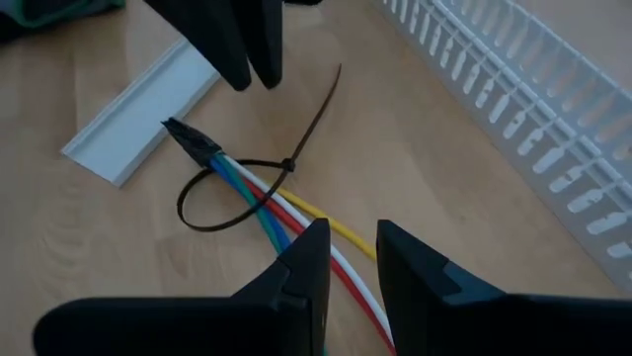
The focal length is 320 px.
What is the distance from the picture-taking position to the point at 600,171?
16.4 cm

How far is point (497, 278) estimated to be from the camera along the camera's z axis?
183 millimetres

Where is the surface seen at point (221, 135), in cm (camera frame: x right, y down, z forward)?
(-7.1, -3.1, 23.7)

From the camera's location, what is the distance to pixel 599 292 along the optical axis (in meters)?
0.176

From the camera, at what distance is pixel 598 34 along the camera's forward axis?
279 millimetres

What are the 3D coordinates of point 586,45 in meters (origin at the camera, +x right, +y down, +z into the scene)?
(0.231, -0.114, 0.273)

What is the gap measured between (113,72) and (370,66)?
0.704 feet

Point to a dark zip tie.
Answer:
(213, 214)

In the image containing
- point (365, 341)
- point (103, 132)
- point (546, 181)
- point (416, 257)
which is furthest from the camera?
point (103, 132)

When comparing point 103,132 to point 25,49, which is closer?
point 103,132

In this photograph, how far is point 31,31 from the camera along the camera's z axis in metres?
0.290

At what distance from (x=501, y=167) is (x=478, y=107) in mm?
45

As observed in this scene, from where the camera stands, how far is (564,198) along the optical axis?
18.9cm

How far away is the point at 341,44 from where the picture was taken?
0.281 m

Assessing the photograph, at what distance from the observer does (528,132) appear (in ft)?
0.635

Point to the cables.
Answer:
[286,214]

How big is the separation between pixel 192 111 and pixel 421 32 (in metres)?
0.191

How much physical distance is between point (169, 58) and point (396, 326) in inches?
10.46

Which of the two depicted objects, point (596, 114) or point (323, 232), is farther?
point (596, 114)
